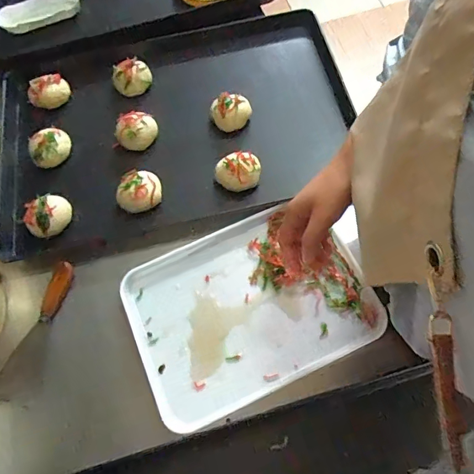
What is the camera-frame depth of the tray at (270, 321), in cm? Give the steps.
Edges: (154, 399), (372, 290)
Actual span across the view: about 34.5 cm
Apparent span = sqrt((372 - 154)^2 + (399 - 290)^2) = 244 px
Focal length: about 430 px
Distance = focal length * actual span / apparent span = 430 * 34.5 / 244 = 60.8 cm
